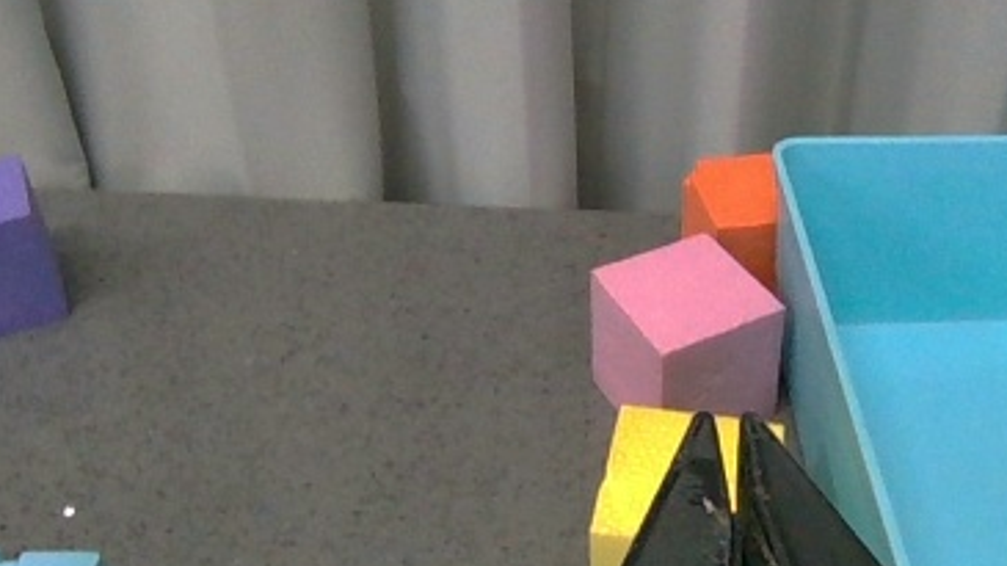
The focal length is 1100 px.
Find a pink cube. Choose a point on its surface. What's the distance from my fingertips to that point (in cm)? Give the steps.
Where the fingertips would meet: pixel (695, 442), depth: about 10.0 cm
Pink cube: pixel (691, 332), depth: about 42.9 cm
Forward = object depth - fingertip depth = 42.9 - 10.0 = 32.9 cm
Right of the fingertips: about 2.4 cm
Down from the fingertips: about 3.1 cm
Distance = sqrt(forward^2 + right^2 + down^2) = sqrt(32.9^2 + 2.4^2 + 3.1^2) = 33.1 cm
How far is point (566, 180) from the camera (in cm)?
62.9
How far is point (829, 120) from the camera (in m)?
0.650
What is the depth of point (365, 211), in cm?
62.1
